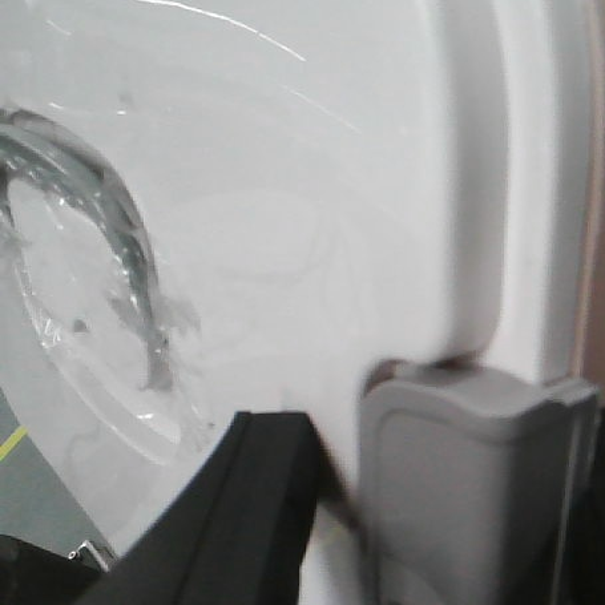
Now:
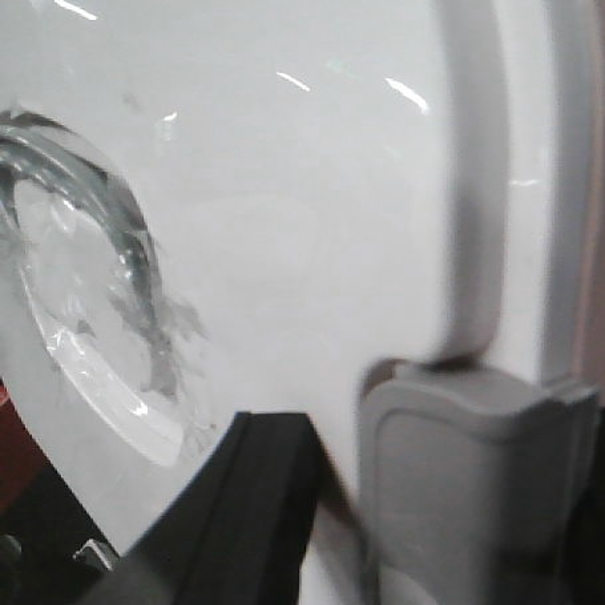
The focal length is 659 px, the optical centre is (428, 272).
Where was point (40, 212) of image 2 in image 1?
[35, 210]
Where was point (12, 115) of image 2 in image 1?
[7, 112]
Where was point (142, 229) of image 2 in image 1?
[139, 227]
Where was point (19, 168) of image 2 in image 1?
[12, 166]
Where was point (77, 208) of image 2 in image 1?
[73, 206]
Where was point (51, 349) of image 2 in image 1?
[47, 347]
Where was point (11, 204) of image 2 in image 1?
[5, 202]
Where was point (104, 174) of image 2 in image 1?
[99, 172]
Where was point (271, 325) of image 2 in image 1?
[272, 326]
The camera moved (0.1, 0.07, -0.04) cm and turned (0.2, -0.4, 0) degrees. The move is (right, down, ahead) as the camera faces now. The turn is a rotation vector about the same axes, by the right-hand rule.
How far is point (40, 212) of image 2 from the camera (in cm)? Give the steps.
Match in image 1: (35, 210)
Lens distortion: small
With the camera's turn undone = (35, 210) rotated by (-0.2, 0.4, 0) degrees = (41, 213)
Disparity in x = 41 - 40 = 1 px, too small to triangulate
Depth: about 16.8 cm
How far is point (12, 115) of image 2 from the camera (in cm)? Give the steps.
Match in image 1: (7, 112)
Lens distortion: small
With the camera's turn undone = (7, 112) rotated by (-0.2, 0.4, 0) degrees = (14, 115)
Disparity in x = 14 - 12 = 2 px, too small to triangulate
Depth: about 15.6 cm
